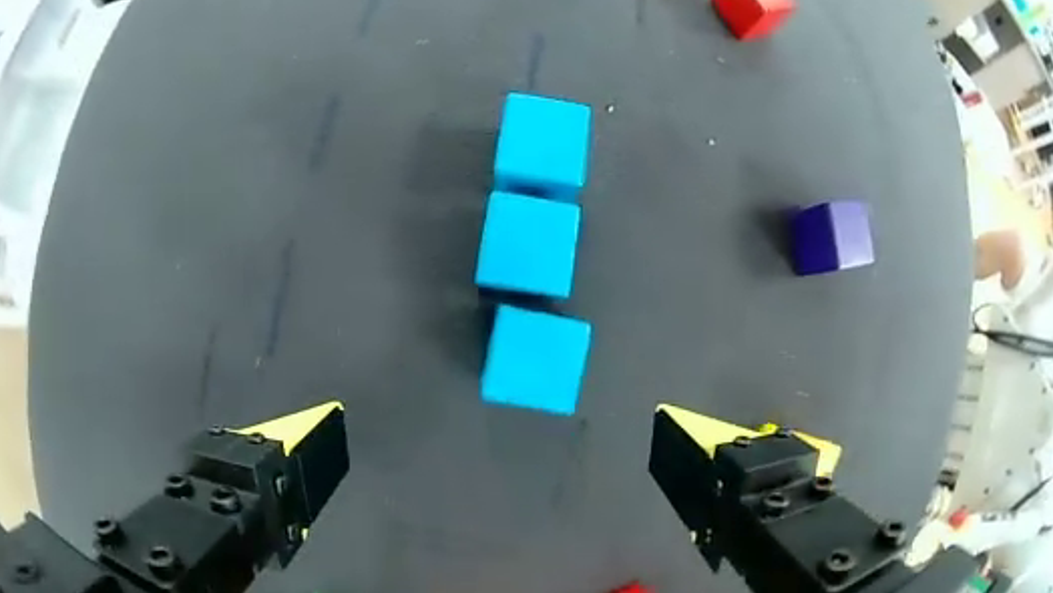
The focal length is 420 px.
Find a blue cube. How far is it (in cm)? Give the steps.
Pixel: (539, 352)
Endpoints: (489, 352), (584, 370)
Size in pixels = sqrt((584 - 489)**2 + (370 - 352)**2) = 97 px
Physical size ~ 3.1 cm
Distance = focal length * physical size / size in pixels = 420 * 3.1 / 97 = 13.4 cm
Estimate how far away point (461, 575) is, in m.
0.145
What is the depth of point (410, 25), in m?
0.175
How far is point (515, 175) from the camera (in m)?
0.137
